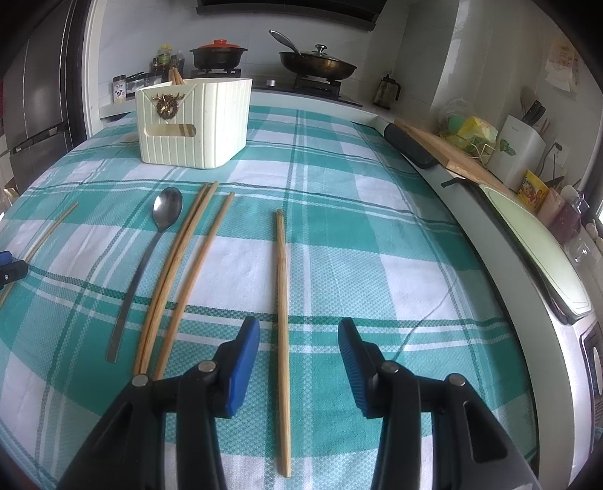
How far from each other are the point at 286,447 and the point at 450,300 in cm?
20.0

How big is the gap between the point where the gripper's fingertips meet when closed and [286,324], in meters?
0.031

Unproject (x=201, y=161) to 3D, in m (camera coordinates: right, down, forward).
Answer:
(-0.134, -0.137, 0.281)

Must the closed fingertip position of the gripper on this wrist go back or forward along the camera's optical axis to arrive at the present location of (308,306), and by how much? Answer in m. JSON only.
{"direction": "forward", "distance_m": 0.043}

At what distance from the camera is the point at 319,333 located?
0.521 ft

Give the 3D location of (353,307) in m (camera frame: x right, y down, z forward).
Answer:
(0.044, 0.037, 0.177)

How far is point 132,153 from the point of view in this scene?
12.28 inches

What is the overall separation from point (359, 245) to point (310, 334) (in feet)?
0.370

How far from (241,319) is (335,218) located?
0.511 feet

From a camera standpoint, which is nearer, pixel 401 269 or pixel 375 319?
pixel 375 319

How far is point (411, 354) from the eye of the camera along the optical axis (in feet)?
0.507

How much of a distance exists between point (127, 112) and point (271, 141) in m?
0.653

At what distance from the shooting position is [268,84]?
0.641m

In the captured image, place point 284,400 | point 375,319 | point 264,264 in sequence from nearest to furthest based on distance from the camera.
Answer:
1. point 284,400
2. point 375,319
3. point 264,264

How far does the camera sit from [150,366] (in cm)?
11.6

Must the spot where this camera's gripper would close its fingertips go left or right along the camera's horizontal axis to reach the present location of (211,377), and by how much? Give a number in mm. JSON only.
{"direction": "left", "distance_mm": 31}

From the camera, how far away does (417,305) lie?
18.8cm

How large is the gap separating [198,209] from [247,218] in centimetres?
5.3

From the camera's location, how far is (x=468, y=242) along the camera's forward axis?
0.925ft

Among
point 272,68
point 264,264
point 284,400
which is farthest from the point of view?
point 272,68

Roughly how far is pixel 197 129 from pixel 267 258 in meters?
0.203

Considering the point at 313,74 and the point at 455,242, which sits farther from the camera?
the point at 313,74

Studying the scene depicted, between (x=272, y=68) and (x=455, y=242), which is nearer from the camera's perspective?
(x=455, y=242)

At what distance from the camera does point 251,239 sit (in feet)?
0.695

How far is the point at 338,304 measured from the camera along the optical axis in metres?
0.176

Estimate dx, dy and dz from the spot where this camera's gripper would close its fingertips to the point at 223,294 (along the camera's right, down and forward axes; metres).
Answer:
(-0.056, -0.011, 0.037)

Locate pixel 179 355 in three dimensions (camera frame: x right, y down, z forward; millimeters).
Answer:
(-77, 62, 128)
